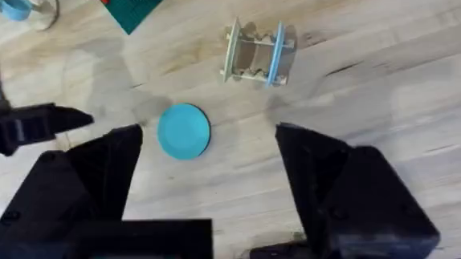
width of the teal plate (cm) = 11.3
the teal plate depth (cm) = 60.2
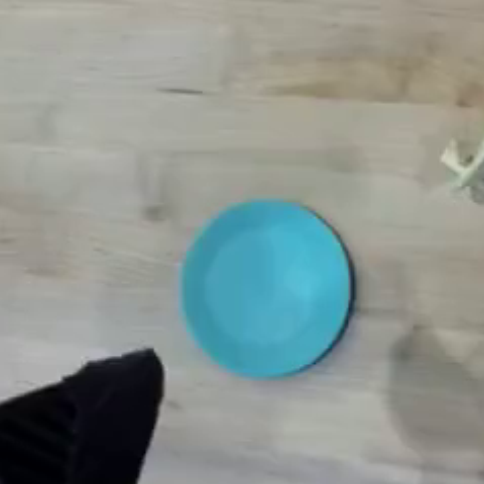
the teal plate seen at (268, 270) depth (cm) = 48.0
